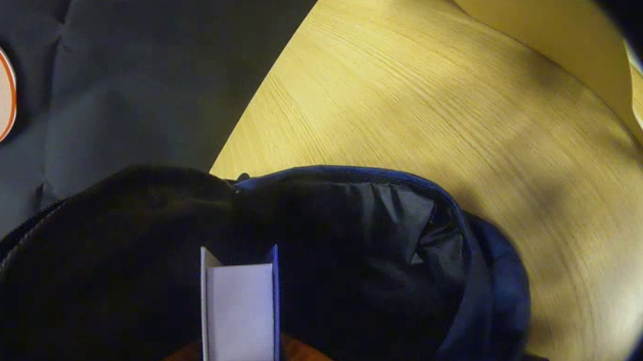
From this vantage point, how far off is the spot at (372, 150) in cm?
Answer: About 27.7 cm
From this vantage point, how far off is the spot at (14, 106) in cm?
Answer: About 22.9 cm
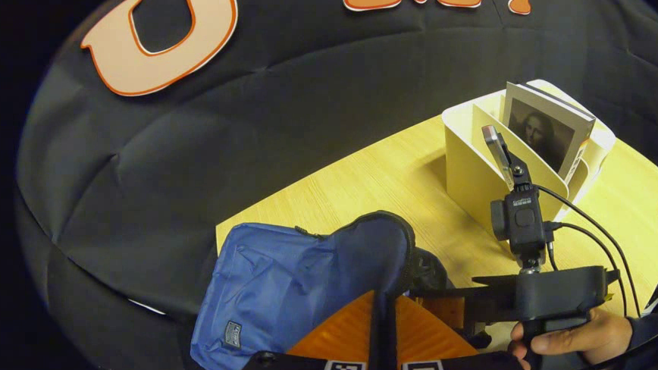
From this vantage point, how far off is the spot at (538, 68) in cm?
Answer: About 61.2 cm
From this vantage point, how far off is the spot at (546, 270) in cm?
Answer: About 25.7 cm
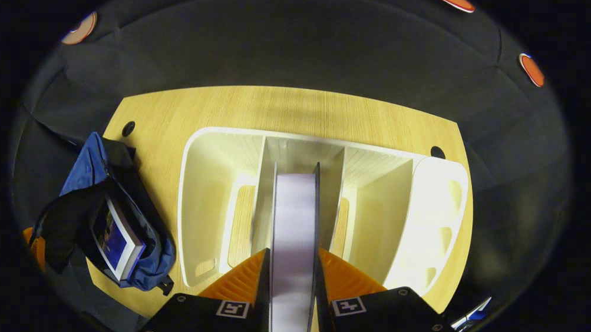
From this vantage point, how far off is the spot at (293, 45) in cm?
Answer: About 24.6 cm
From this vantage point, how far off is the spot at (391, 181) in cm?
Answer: About 22.0 cm
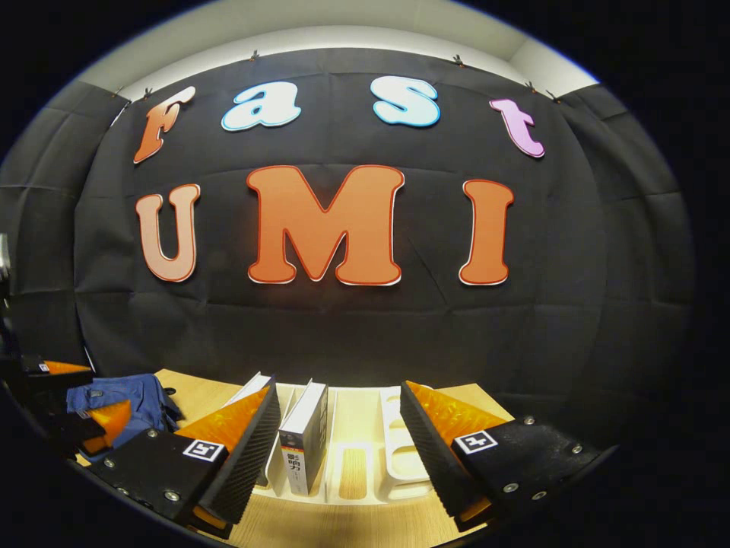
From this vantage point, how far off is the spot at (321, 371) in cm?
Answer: About 58.7 cm
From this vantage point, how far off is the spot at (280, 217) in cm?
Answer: About 49.0 cm
